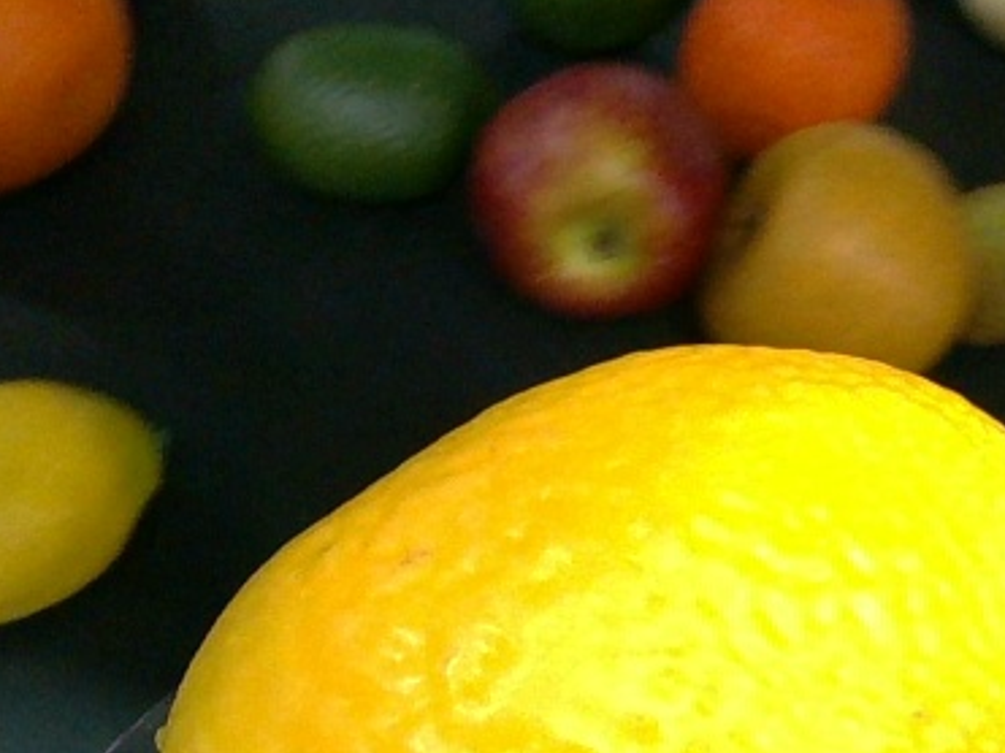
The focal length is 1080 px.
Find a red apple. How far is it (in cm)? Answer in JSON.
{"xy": [602, 190], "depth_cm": 31.9}
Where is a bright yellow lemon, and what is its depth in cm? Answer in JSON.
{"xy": [659, 727], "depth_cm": 6.2}
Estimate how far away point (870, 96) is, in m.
0.383
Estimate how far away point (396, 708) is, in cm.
6.3
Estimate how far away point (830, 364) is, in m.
0.082
